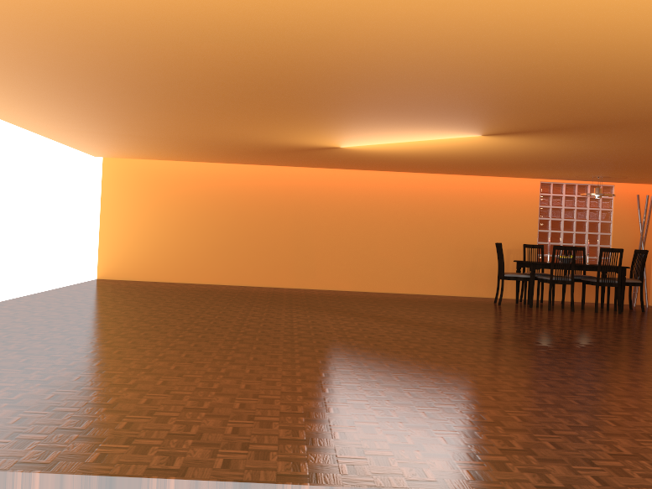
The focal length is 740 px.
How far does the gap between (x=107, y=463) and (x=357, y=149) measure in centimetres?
587

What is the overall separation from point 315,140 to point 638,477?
5175 millimetres

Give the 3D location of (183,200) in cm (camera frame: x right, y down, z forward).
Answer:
(-205, -64, 1063)

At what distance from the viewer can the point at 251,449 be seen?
8.77ft

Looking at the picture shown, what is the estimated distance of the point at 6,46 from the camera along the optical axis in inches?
154

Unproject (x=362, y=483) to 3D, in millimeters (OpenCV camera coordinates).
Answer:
(114, 760, 2383)

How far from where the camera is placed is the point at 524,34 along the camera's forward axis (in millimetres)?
3324

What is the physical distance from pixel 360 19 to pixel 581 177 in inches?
295

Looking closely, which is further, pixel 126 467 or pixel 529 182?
pixel 529 182

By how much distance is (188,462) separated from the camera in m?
2.49

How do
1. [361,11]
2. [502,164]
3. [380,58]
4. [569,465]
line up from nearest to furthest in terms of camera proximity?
[569,465], [361,11], [380,58], [502,164]

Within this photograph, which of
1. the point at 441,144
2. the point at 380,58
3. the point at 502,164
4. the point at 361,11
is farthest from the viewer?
the point at 502,164

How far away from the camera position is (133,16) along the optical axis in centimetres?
326

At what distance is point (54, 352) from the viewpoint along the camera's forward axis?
4417 mm

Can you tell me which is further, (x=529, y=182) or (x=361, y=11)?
(x=529, y=182)

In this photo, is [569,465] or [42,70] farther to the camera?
[42,70]

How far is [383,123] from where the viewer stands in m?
6.06

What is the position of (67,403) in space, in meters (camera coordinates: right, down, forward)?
(-1.12, 0.69, 3.20)

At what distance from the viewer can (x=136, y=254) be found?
418 inches

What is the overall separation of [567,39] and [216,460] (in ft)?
7.76

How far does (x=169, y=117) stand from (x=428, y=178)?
17.6 feet

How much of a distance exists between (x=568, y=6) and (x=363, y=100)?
226 cm

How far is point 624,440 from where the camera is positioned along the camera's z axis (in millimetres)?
3120
